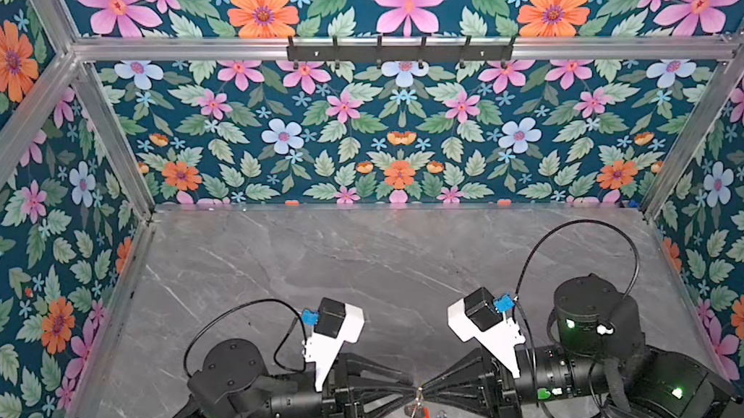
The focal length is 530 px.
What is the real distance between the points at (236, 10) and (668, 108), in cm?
86.0
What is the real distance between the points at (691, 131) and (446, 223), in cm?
52.9
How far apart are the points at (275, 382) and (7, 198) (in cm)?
61.0
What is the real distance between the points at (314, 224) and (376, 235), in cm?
14.3
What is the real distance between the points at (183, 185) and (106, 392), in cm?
49.2
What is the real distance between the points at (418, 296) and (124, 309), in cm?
60.1
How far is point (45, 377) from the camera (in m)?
0.919
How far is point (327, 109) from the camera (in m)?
1.073
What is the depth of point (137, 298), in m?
1.077
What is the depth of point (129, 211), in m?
1.230
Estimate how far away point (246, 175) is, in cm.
120.1
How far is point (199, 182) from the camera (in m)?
1.217
